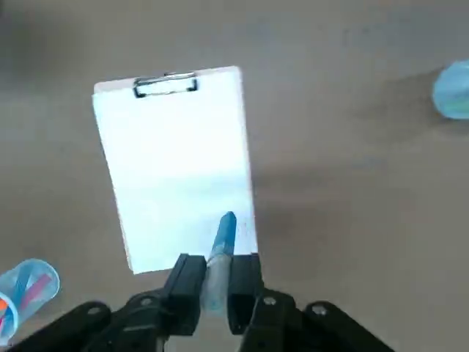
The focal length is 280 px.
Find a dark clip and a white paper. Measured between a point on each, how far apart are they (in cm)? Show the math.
Dark clip: at (165, 83), depth ≈ 41.4 cm
White paper: at (176, 160), depth ≈ 44.0 cm
Gap across the image ≈ 11.2 cm
Depth gap = 44.0 − 41.4 = 2.6 cm
Straight-line distance = √(gap across the image² + depth gap²) = √(11.2² + 2.6²) = 11.5 cm
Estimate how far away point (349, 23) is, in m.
0.395
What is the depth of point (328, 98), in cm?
41.7
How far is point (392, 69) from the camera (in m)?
0.406
